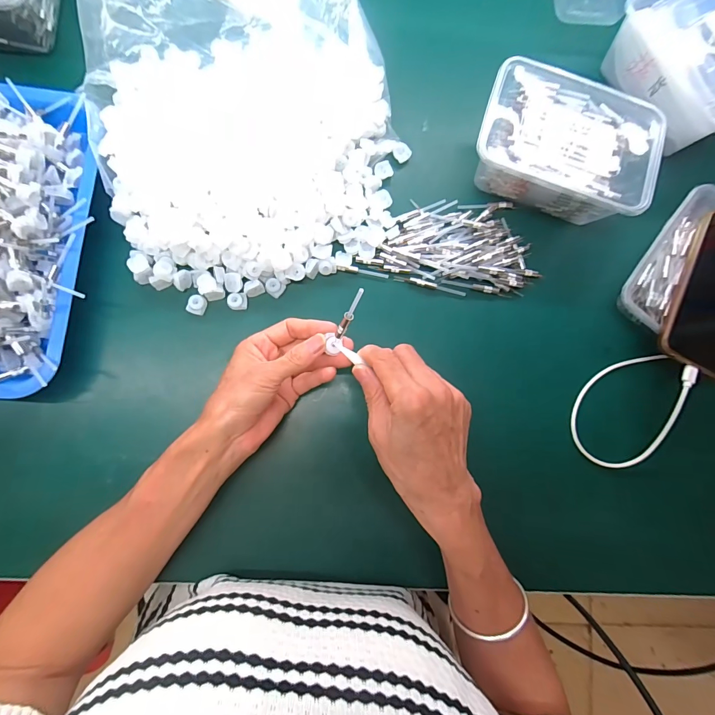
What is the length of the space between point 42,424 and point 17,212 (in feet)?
0.600

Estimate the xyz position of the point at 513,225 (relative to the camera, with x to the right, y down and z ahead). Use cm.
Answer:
(16.8, -14.2, 39.1)

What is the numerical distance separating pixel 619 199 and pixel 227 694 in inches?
19.04

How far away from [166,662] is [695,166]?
0.677 metres

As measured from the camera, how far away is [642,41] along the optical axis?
0.379 metres

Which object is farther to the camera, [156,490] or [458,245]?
[458,245]

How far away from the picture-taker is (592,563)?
1.147ft

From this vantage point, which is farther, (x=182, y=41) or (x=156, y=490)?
(x=182, y=41)

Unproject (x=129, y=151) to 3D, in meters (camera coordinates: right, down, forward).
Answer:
(-0.210, -0.190, 0.336)

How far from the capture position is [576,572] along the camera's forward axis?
34.9cm

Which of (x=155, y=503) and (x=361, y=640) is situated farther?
(x=155, y=503)

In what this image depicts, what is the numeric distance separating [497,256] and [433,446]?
0.733ft

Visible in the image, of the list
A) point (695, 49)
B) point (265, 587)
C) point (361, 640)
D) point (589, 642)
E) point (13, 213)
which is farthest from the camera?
point (589, 642)

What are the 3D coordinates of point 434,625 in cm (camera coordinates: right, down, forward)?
(7.9, 27.5, 37.3)

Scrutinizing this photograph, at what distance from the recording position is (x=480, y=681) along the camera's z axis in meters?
0.290

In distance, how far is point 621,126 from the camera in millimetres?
356

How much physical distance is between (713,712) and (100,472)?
85.46 inches

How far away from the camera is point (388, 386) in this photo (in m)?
0.261

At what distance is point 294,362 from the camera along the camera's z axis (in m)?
0.292

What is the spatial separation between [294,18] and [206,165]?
0.623 feet

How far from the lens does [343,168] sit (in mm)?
368

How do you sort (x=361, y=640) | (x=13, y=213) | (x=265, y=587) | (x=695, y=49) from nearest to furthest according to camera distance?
(x=361, y=640)
(x=265, y=587)
(x=13, y=213)
(x=695, y=49)

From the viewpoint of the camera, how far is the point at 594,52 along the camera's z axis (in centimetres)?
45.7
